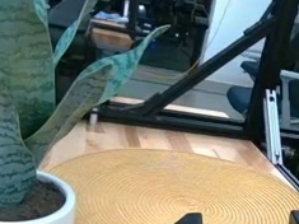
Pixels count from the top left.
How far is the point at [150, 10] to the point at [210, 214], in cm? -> 221.1
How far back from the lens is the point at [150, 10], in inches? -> 101.4
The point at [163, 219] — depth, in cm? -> 46.0
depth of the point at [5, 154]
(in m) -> 0.288
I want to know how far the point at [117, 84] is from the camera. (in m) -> 0.325
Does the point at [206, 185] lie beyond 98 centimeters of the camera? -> no
